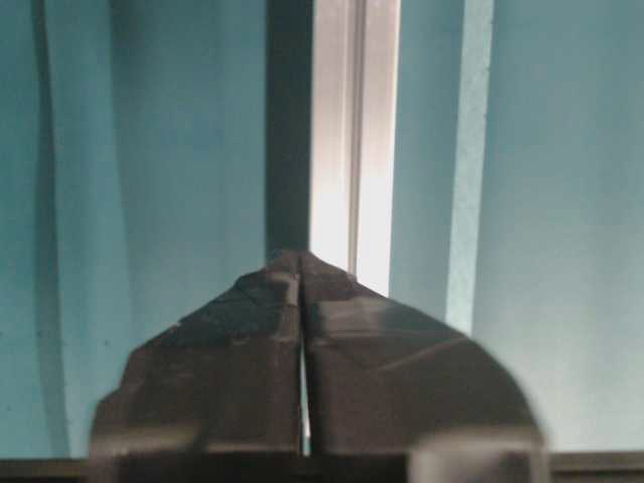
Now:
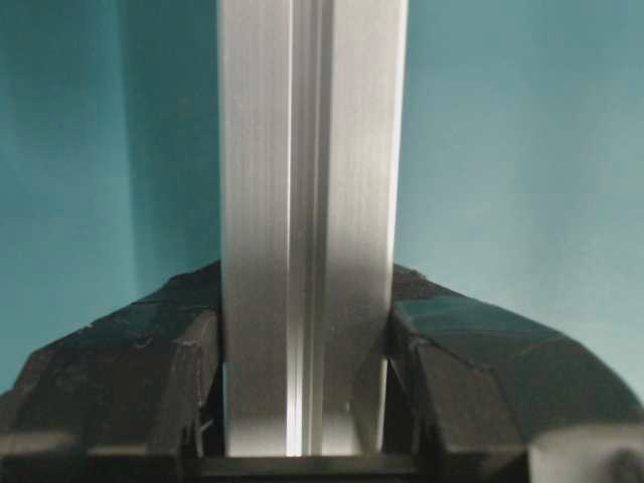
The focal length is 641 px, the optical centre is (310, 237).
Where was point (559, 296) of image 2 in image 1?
[619, 196]
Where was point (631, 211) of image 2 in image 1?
out of view
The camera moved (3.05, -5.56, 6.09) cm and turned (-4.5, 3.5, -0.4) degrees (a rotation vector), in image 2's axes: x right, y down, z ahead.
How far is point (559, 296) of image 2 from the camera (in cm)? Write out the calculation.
In image 1: (619, 196)
Lens distortion: small
Without the rotation = (619, 196) rotated by (4.5, -3.5, 0.4) degrees = (575, 149)
Disparity in y = 149 − 296 = -147 px
Pixels from centre = 149 − 237 = -88 px
Depth = (focal length × move down − pixels from centre × move ahead) / disparity = (641 × (-5.56) − (-88) × 6.09) / (-147) = (-3563.96 − (-535.92)) / (-147) = -3028.04 / (-147) = 20.6 cm
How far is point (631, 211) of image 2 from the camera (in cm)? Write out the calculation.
In image 1: out of view, so can't triangulate
Depth by eye ≈ 20.0 cm
